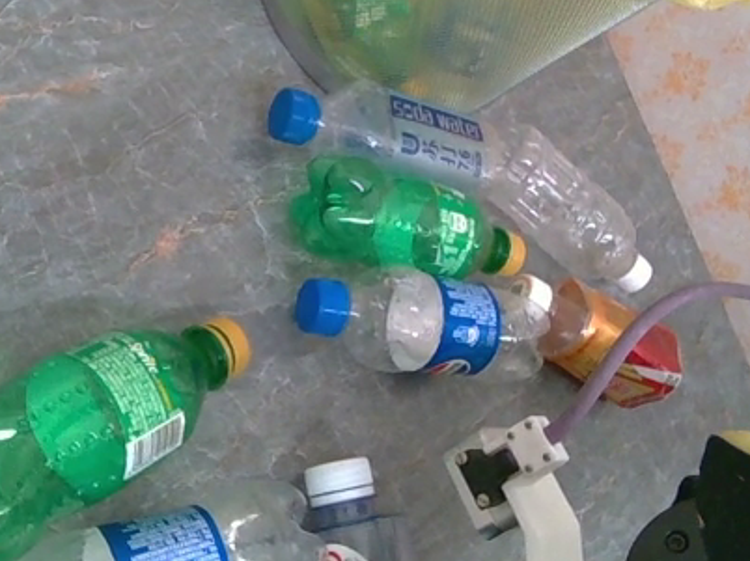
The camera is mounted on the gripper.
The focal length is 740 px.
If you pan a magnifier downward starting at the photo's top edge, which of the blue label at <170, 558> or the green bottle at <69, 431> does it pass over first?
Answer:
the green bottle
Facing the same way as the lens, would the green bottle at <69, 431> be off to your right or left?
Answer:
left
